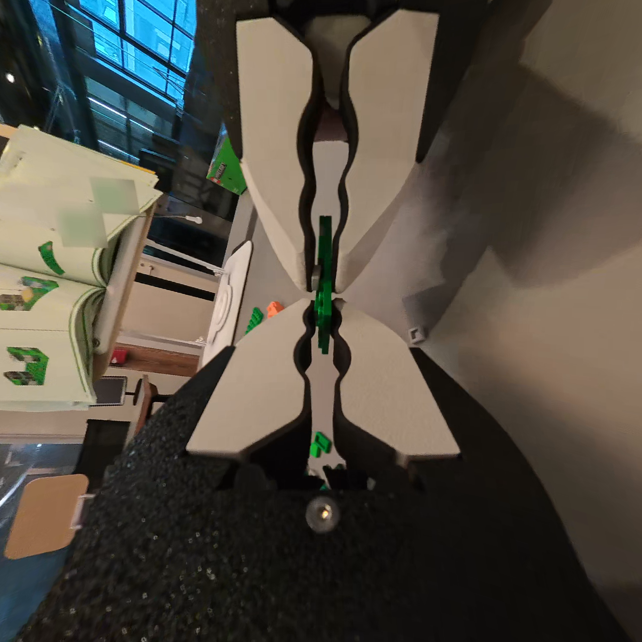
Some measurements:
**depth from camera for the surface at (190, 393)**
I'd say 7.7 centimeters.

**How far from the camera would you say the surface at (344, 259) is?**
10.8 centimeters from the camera.

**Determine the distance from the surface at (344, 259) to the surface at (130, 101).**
They're about 604.1 centimeters apart.

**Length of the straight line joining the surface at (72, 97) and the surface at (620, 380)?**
Straight line: 618.1 centimeters.

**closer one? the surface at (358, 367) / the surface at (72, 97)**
the surface at (358, 367)

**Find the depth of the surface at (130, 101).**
Its depth is about 421.7 centimeters.

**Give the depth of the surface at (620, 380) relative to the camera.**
About 8.4 centimeters.

